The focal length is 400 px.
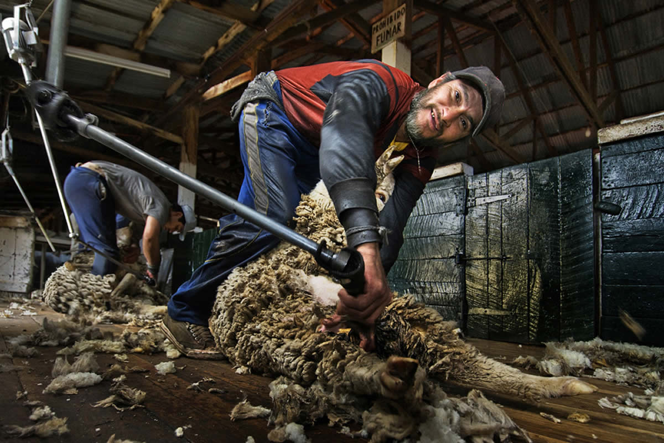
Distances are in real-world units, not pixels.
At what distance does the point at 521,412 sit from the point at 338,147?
100 centimetres

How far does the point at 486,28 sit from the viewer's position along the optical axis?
6109 millimetres

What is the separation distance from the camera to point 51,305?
3410 mm

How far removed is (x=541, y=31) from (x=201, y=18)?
12.0 ft

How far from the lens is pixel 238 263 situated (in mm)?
1739

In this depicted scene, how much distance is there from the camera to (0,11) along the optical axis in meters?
4.30

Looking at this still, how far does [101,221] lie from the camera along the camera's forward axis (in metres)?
3.90

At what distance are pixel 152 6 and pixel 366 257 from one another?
14.5 feet

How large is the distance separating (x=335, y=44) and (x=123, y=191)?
346 centimetres

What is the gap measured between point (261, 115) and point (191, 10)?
331cm

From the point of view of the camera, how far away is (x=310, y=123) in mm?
1722

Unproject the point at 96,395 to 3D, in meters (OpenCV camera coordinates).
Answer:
(-0.70, 0.51, 1.19)

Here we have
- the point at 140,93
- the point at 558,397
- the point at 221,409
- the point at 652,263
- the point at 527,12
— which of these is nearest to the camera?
the point at 221,409

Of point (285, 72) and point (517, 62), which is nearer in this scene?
point (285, 72)

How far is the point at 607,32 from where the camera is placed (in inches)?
248

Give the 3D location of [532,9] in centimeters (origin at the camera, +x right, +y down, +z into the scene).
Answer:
(194, -205, 391)

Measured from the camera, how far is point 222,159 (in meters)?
10.5

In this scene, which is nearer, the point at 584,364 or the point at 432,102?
the point at 432,102

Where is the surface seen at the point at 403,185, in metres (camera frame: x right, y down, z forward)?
(0.33, -0.17, 1.88)

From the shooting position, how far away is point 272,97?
182 cm

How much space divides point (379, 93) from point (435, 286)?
3018 millimetres

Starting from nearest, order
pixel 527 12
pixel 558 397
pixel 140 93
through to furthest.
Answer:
pixel 558 397, pixel 527 12, pixel 140 93
